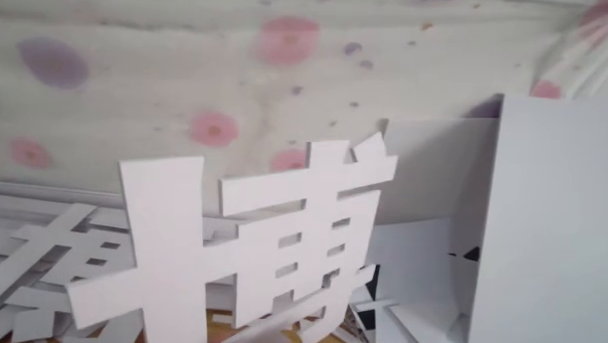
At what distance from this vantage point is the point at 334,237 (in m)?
0.282

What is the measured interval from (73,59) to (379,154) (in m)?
0.440

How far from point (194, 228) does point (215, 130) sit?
0.341 m

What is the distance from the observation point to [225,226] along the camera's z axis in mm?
186

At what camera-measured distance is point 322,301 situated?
1.016 ft

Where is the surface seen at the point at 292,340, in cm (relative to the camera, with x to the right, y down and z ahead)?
(-1.1, 21.5, 29.3)

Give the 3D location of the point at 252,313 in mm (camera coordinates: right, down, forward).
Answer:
(-40, 145, 231)

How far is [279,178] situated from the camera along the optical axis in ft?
0.686

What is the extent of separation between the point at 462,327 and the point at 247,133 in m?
0.446

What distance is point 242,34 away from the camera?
40.8cm

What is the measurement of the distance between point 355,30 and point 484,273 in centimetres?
41.5

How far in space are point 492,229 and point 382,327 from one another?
8.31 inches

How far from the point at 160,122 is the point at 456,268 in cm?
53.3

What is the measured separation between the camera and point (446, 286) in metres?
0.474

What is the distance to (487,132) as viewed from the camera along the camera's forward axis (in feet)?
1.592

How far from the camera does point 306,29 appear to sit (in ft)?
1.344

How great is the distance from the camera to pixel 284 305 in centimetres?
26.1

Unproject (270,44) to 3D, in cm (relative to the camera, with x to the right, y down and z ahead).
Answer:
(-4.5, -21.0, 41.7)
